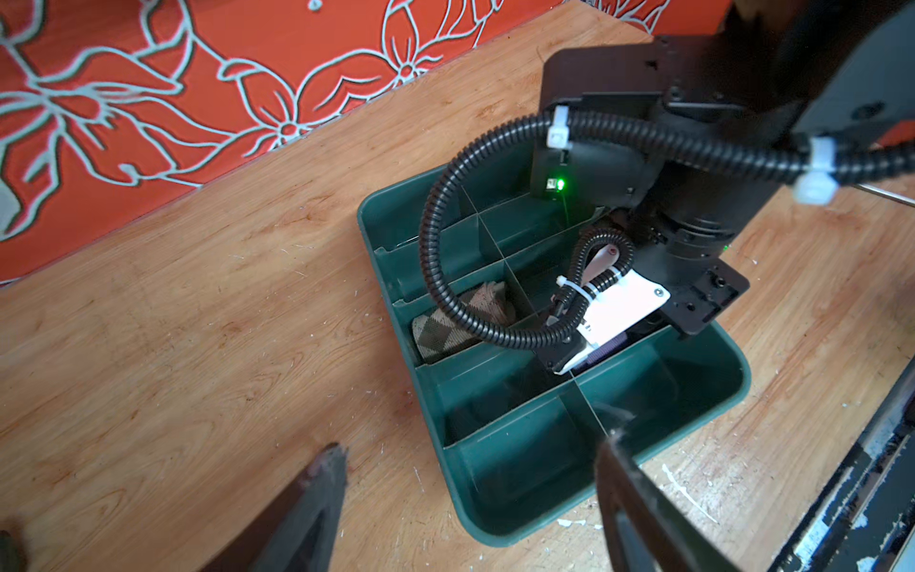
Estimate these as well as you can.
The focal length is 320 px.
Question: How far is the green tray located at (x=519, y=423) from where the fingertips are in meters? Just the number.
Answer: 0.228

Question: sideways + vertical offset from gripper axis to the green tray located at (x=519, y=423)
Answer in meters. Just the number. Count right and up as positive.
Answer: 0.054, -0.164

